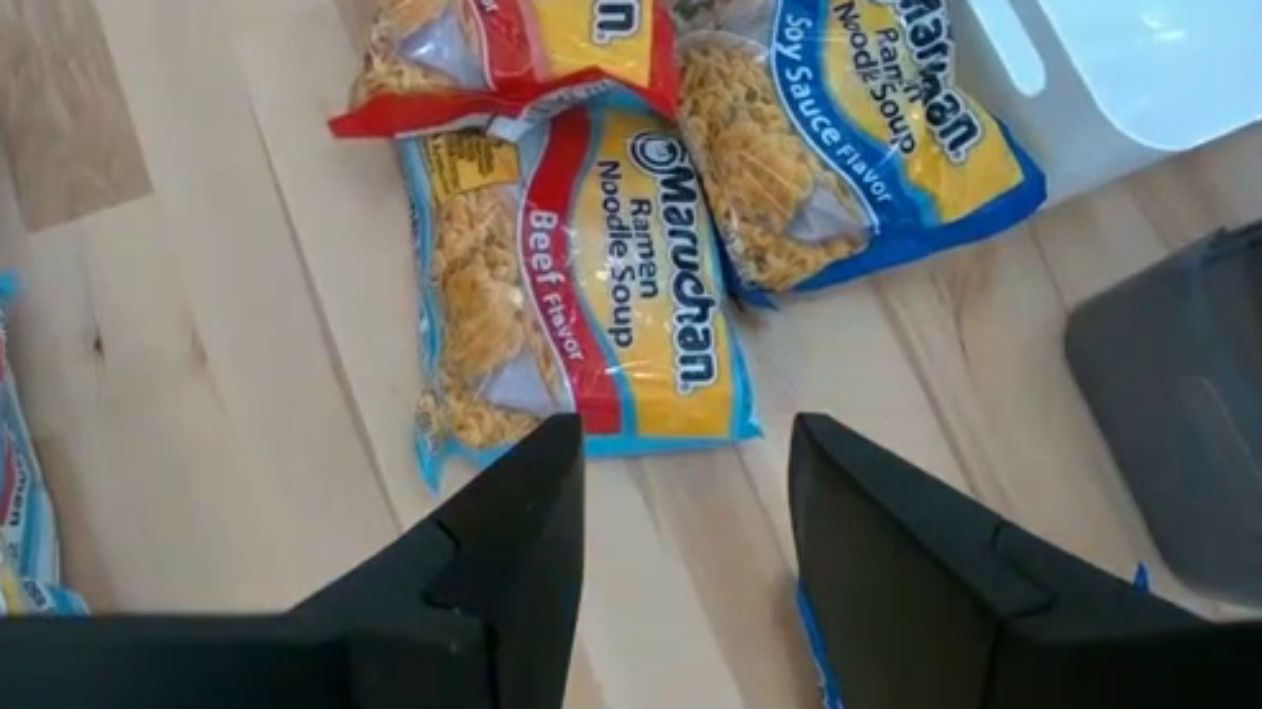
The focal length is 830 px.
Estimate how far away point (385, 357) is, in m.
0.302
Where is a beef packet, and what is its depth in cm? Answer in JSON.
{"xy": [579, 293], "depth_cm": 27.8}
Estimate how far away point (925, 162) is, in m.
0.283
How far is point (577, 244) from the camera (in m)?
0.283
